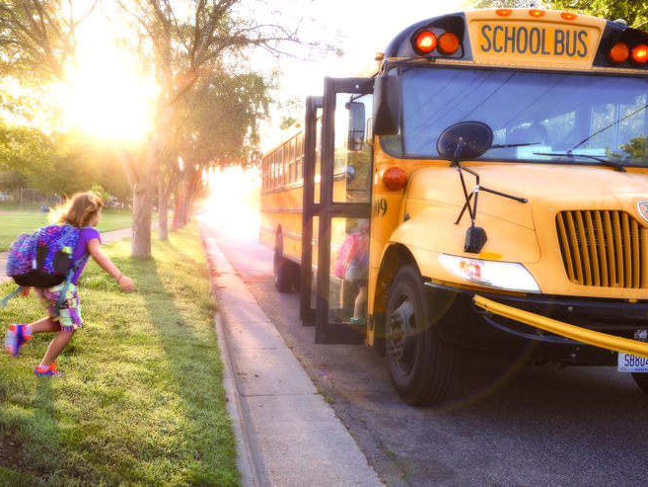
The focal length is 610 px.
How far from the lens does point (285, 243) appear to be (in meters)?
10.5

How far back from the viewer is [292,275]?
35.9 feet

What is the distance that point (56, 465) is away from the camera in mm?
2947

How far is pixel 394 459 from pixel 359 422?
0.66 m

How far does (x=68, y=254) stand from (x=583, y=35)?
14.1ft

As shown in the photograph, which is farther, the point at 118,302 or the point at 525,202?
the point at 118,302

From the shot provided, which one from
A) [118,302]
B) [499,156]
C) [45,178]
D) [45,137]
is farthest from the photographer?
[45,178]

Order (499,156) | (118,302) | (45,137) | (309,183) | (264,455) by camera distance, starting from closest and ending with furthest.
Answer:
(264,455), (499,156), (309,183), (118,302), (45,137)

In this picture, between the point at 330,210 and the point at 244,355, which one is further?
the point at 244,355

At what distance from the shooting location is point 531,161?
4.71 meters

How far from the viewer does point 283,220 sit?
10732mm

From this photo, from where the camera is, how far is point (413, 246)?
424 centimetres

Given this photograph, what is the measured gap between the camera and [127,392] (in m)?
4.09

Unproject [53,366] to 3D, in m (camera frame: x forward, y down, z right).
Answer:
(4.35, 0.89, -1.95)

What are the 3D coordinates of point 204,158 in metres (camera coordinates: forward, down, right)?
(27.43, -3.84, -5.41)

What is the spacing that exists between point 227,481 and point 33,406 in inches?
54.9

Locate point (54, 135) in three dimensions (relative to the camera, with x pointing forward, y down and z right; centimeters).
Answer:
(1732, -309, -774)

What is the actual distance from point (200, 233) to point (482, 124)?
3160 cm

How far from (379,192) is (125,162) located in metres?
8.95

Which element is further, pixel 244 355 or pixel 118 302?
pixel 118 302

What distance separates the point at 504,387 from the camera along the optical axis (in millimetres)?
5336

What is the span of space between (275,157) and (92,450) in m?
9.16

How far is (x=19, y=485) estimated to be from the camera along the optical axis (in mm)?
2723
